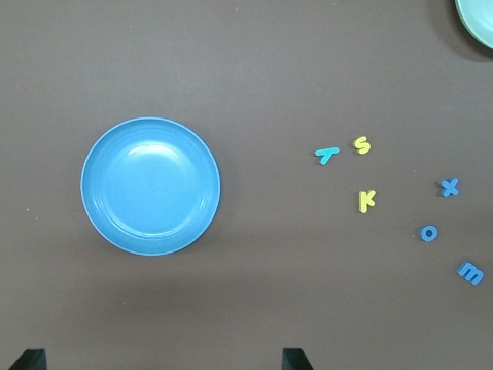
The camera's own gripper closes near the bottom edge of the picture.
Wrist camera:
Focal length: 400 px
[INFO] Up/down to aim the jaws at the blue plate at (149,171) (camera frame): up
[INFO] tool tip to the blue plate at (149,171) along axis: 16.7 in
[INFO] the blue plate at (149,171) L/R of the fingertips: left
